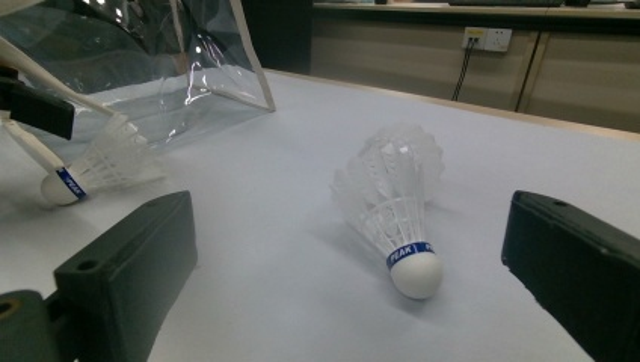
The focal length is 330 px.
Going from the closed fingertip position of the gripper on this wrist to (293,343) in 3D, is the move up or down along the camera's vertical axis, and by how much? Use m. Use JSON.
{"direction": "down", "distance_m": 0.068}

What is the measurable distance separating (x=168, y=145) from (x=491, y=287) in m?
0.314

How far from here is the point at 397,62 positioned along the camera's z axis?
1.610m

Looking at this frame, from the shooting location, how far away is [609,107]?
1.216 m

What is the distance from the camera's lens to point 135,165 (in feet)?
0.866

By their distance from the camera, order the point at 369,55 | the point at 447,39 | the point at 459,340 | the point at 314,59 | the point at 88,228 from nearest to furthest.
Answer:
the point at 459,340
the point at 88,228
the point at 447,39
the point at 369,55
the point at 314,59

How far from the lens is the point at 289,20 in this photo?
4.132ft

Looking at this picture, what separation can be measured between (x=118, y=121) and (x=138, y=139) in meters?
0.020

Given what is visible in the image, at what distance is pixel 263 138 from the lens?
35.5 centimetres

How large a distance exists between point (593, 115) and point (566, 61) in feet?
0.771

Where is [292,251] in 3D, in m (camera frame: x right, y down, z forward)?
(-0.017, 0.044, 0.202)

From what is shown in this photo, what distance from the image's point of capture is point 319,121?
0.398 meters

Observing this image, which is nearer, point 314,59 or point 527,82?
point 527,82

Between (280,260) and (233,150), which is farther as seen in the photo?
(233,150)

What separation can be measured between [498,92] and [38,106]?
61.79 inches

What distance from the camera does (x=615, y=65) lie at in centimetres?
115.9

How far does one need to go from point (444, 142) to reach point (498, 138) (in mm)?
63

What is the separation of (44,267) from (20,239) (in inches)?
1.72

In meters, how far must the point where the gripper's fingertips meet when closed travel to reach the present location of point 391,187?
0.076

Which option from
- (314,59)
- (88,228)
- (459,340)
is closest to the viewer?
(459,340)

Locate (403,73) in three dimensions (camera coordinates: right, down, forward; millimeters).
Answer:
(415, -530, 1616)

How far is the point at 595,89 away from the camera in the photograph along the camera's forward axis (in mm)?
1215

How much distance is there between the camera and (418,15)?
1.462 m

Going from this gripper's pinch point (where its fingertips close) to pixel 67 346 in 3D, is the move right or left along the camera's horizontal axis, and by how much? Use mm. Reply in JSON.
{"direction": "left", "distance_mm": 49}

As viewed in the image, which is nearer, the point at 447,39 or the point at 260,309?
the point at 260,309

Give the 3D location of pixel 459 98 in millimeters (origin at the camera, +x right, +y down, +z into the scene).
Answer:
(647, -378, 1513)

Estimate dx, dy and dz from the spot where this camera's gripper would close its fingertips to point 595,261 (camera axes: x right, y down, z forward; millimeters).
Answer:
(47, 10, -46)
